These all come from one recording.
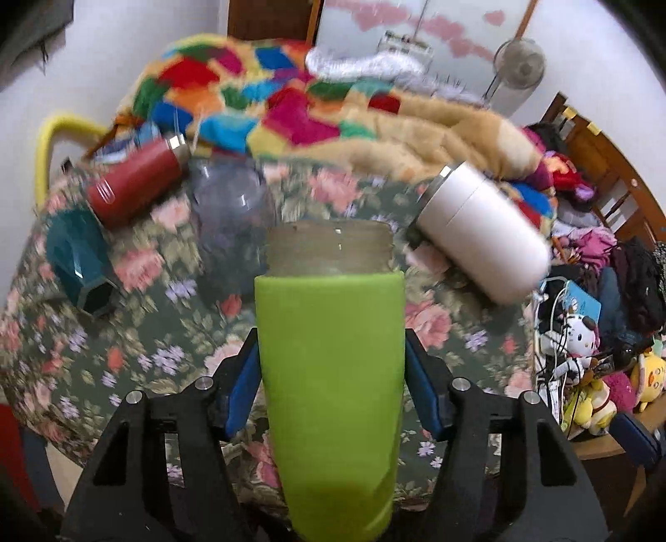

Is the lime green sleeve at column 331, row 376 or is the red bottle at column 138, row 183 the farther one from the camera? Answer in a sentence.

In this photo, of the lime green sleeve at column 331, row 376 and the red bottle at column 138, row 183, the more distant one is the red bottle.

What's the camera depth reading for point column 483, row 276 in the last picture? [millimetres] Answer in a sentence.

Seen from the camera, point column 483, row 276 in the last picture lies at a depth of 215 millimeters.

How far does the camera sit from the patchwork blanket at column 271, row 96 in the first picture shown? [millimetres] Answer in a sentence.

The patchwork blanket at column 271, row 96 in the first picture shown is at a depth of 538 millimeters.

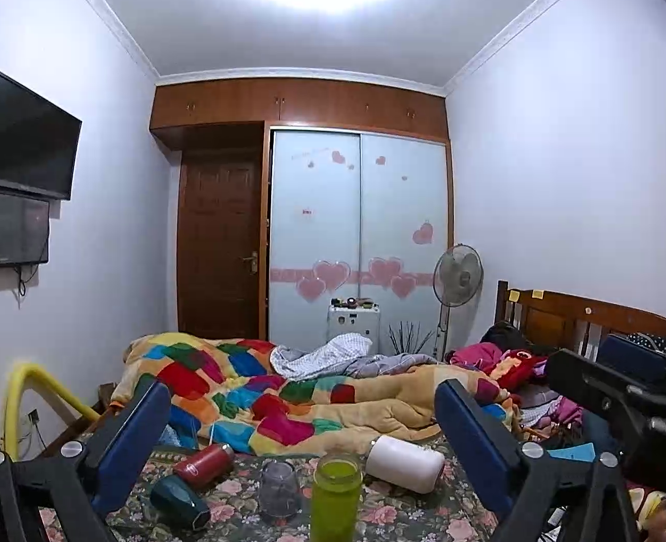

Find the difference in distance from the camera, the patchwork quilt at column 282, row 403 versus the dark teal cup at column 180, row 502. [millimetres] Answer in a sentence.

Relative to the camera, the patchwork quilt at column 282, row 403 is deeper than the dark teal cup at column 180, row 502 by 572 millimeters.

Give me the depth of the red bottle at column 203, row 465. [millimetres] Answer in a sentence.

Looking through the camera, the red bottle at column 203, row 465 is about 456 millimeters away.

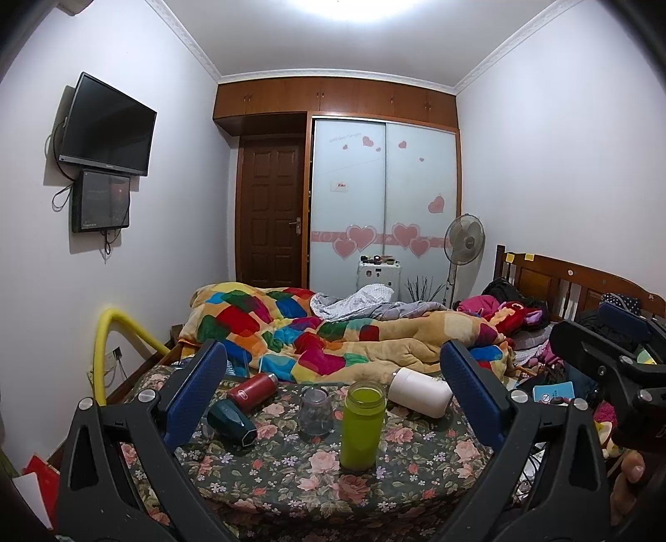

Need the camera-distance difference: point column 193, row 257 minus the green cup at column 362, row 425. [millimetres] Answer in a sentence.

The distance from the camera to point column 193, row 257 minus the distance to the green cup at column 362, row 425 comes out to 1806 millimeters.

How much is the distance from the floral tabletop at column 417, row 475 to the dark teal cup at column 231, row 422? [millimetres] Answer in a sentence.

The segment joining the floral tabletop at column 417, row 475 and the dark teal cup at column 231, row 422 has a length of 350 millimeters.

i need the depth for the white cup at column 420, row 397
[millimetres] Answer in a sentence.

By my estimate, the white cup at column 420, row 397 is 467 millimeters from the camera.

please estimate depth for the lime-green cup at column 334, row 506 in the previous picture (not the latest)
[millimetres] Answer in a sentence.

The z-distance from the camera to the lime-green cup at column 334, row 506 in the previous picture (not the latest) is 309 millimeters.

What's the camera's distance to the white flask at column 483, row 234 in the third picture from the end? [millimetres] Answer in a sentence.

In camera coordinates, the white flask at column 483, row 234 in the third picture from the end has a depth of 198 millimeters.

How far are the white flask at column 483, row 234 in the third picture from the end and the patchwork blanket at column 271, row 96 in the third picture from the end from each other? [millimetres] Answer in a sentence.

Measured in 3D, the distance from the white flask at column 483, row 234 in the third picture from the end to the patchwork blanket at column 271, row 96 in the third picture from the end is 609 millimeters.

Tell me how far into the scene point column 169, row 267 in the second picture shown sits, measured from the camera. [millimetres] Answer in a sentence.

Along the camera's viewing axis, point column 169, row 267 in the second picture shown is 2882 millimeters out.

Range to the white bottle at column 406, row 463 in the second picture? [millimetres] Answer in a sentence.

The depth of the white bottle at column 406, row 463 in the second picture is 473 millimeters.

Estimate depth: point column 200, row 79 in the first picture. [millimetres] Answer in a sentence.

The z-distance from the camera to point column 200, row 79 in the first picture is 447 millimeters.

